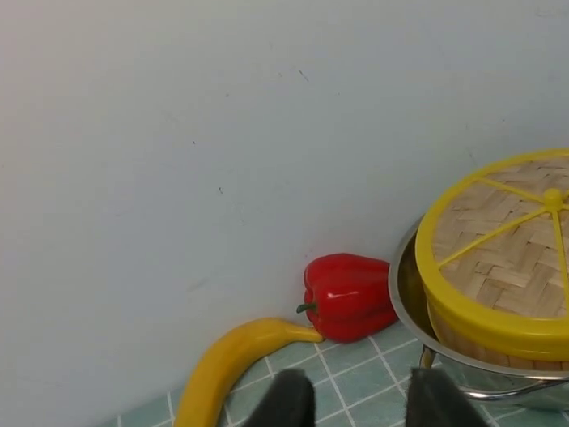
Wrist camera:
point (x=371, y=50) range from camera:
0.597 m.
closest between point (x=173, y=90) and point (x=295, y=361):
Point (x=173, y=90).
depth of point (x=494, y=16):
0.619 m.
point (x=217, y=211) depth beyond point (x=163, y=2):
0.088 m.
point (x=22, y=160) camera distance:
0.551 m.
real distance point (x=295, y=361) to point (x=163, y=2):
0.319 m.
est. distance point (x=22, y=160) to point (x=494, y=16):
0.396 m.
